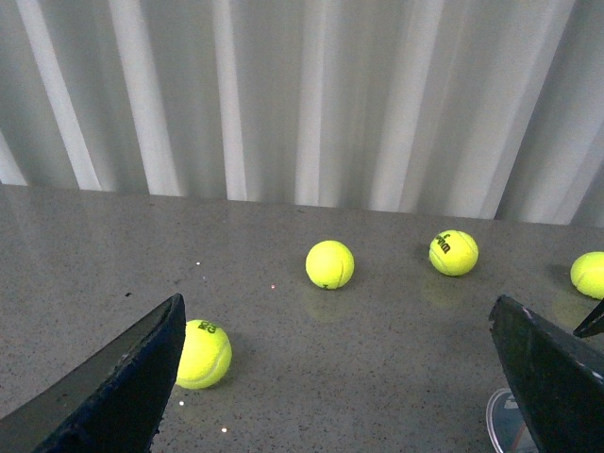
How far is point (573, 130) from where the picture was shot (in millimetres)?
634

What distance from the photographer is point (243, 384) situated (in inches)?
15.47

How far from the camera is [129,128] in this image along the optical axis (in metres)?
0.713

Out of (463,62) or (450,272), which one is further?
(463,62)

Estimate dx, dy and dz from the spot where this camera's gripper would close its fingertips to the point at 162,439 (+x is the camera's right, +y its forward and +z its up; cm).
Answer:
(-13.5, 23.7, -16.7)

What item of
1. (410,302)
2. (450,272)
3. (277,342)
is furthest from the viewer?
(450,272)

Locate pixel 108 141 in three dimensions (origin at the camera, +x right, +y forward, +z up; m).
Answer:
(-0.377, 0.728, 0.177)

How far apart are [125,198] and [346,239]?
43.3 cm

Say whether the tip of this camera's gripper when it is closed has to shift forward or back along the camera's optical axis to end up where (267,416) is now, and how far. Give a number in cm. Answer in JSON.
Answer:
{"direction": "forward", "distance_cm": 26.2}

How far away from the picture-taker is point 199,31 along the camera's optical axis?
607 millimetres

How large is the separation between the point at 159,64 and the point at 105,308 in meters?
0.403

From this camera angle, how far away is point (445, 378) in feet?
1.360

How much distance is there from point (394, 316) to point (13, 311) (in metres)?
0.480

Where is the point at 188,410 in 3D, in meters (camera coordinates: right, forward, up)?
(-0.111, 0.364, -0.173)

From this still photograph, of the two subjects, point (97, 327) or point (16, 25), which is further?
point (16, 25)

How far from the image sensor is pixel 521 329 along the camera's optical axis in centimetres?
8.8

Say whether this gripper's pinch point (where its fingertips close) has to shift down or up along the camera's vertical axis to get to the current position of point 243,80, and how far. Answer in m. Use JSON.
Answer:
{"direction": "up", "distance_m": 0.273}

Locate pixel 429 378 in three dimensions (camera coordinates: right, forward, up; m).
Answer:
(0.141, 0.413, -0.162)

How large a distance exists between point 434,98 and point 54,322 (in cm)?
64.6

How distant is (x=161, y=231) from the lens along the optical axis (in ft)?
2.087

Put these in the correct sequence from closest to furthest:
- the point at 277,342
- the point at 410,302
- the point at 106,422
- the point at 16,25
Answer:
the point at 106,422 → the point at 277,342 → the point at 410,302 → the point at 16,25

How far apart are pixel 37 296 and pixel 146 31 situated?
1.396 feet

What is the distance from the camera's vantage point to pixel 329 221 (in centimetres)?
69.7

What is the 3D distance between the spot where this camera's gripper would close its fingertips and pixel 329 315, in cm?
39.7

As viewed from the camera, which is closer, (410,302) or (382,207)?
(410,302)

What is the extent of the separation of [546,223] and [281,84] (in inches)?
22.56

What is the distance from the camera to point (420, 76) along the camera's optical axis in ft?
1.988
